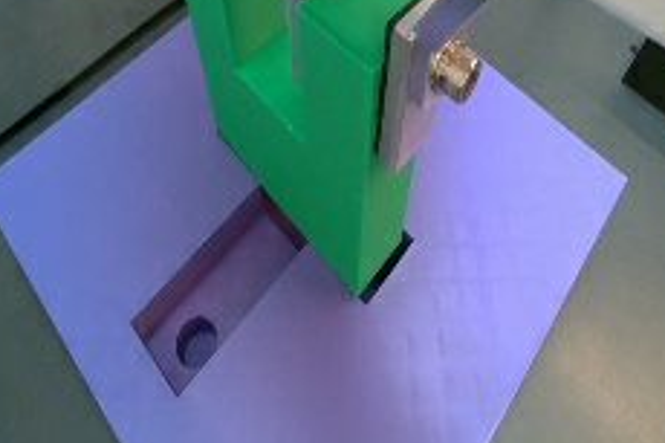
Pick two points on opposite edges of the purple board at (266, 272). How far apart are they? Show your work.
Real span ≈ 24.4 cm
Opposite edges: (29, 145), (510, 404)
Span in pixels = √((510 − 29)² + (404 − 145)²) = 546 px
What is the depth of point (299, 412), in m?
0.179
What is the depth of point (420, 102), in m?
0.122
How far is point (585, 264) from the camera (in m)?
0.269
